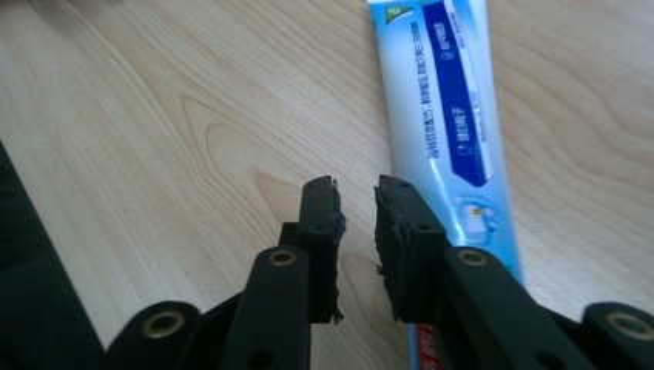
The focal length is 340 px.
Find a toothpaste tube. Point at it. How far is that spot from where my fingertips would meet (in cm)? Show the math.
Where the fingertips would meet: at (352, 204), depth ≈ 11.2 cm
Toothpaste tube: at (432, 33), depth ≈ 14.3 cm
Ahead = object depth − fingertip depth = 14.3 − 11.2 = 3.1 cm
Right of the fingertips ≈ 3.7 cm
Down from the fingertips ≈ -7.1 cm
Total distance = √(ahead² + right² + down²) = √(3.1² + 3.7² + (-7.1)²) = 8.6 cm
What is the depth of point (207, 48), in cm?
20.2
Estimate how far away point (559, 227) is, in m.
0.13
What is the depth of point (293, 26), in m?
0.19
